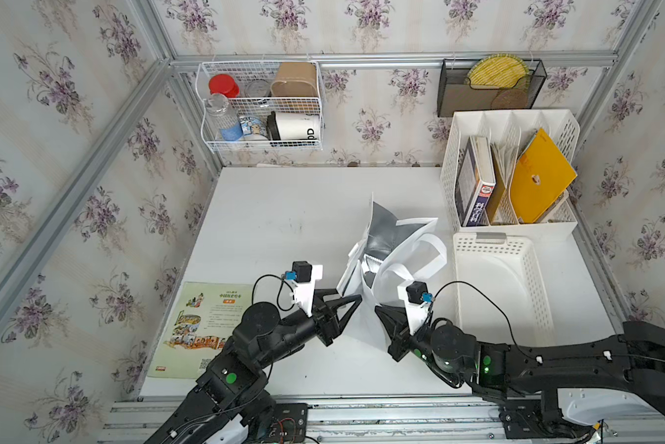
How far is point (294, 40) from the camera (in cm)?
94.7
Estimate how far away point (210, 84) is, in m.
0.925
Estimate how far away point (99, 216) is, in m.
0.749
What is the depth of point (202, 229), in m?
1.077
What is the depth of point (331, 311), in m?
0.625
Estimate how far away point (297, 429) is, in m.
0.734
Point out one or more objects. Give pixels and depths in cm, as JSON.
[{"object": "yellow folder", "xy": [542, 174], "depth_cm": 98.8}, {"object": "clear plastic bottle", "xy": [223, 122], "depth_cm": 92.8}, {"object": "green printed booklet", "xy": [204, 316], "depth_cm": 89.6}, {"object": "white black cylinder can", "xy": [290, 126], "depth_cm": 95.1}, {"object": "purple white book", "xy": [473, 191], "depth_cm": 89.0}, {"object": "beige papers in organizer", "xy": [506, 156], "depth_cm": 93.0}]
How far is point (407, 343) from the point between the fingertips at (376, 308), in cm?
10.4
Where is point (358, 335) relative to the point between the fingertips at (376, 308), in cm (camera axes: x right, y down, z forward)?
-4.1, 9.7, 11.2
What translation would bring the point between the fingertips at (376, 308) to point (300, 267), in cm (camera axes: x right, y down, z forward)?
-13.0, -10.2, -10.7
